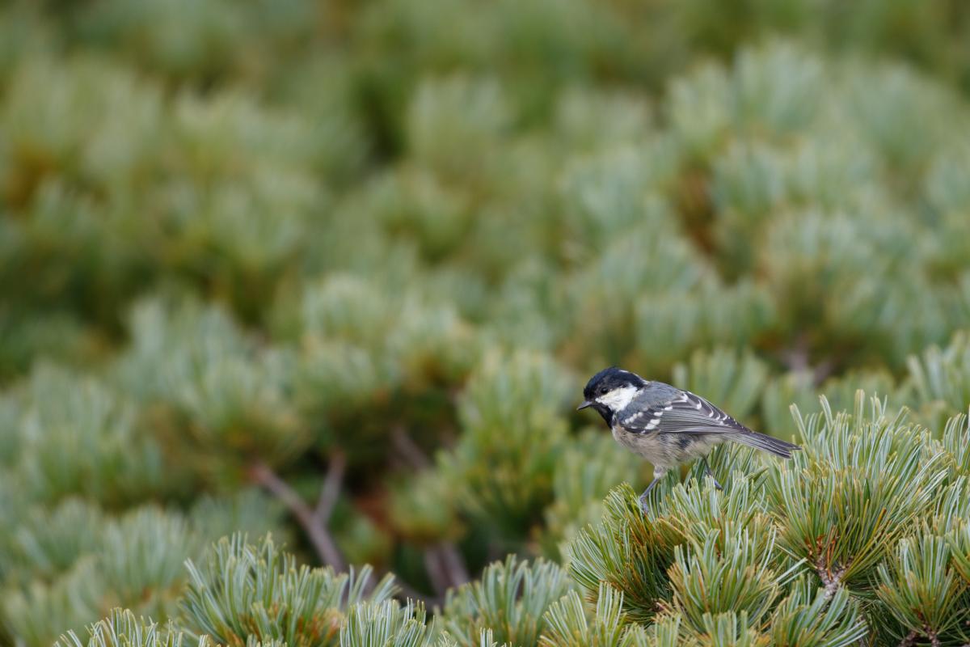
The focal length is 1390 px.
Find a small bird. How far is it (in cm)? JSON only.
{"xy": [666, 423], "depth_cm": 65.0}
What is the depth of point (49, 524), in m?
0.757
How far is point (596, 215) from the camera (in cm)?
93.4
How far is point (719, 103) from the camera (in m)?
0.957
